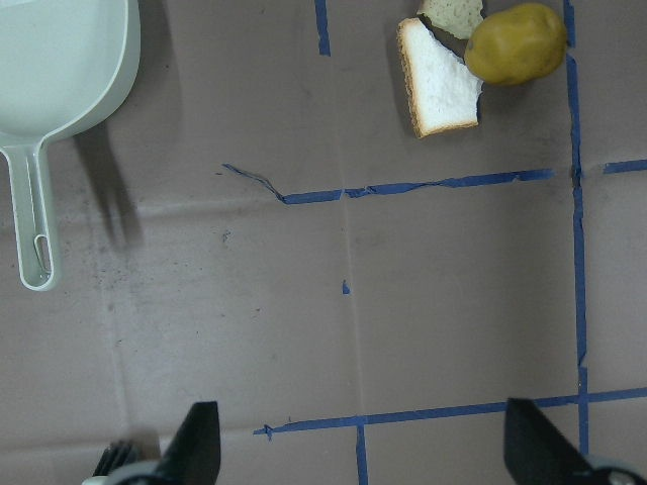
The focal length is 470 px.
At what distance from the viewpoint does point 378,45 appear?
0.45 m

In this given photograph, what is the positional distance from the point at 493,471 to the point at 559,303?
0.637ft

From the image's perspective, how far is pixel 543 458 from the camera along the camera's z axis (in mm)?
119

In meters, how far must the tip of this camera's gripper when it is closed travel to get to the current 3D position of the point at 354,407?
0.36

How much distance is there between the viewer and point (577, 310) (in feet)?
1.59

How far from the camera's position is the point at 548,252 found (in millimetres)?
477

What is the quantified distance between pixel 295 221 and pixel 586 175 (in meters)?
0.29

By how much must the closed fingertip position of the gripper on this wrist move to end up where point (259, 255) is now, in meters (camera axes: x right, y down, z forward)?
(-0.079, -0.045, 0.317)

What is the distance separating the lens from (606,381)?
1.619 ft

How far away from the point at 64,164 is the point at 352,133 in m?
0.29

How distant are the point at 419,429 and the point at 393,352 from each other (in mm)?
90

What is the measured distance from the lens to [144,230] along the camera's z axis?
0.47 meters

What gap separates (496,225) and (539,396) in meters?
0.19

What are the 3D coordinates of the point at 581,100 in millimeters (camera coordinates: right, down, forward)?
(251, -139, 460)

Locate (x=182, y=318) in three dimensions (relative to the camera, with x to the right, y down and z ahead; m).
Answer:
(-0.147, 0.079, 0.485)

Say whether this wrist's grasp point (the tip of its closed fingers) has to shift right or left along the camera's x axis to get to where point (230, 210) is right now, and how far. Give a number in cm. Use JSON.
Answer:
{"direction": "left", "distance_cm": 10.7}

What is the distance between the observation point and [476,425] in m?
0.50

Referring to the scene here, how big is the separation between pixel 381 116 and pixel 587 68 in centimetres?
20.6

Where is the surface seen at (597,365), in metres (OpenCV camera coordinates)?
(0.285, 0.129, 0.491)

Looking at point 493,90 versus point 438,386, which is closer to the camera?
point 493,90

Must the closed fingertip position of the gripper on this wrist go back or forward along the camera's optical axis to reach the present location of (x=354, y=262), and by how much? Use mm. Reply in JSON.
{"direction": "forward", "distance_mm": 318}

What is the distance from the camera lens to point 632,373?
492 mm

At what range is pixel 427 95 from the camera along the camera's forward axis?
443 millimetres

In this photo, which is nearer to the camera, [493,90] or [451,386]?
[493,90]
